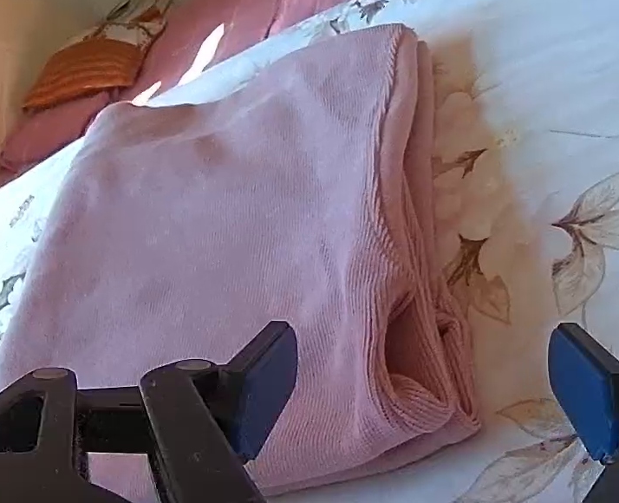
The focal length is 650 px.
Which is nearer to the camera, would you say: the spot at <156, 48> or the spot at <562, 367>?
spot at <562, 367>
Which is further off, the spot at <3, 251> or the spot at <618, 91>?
spot at <3, 251>
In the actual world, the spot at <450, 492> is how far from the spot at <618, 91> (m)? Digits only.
0.177
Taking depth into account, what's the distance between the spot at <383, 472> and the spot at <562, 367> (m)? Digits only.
0.100
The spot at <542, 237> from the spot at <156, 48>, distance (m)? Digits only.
1.859
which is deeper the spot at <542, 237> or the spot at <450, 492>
spot at <542, 237>
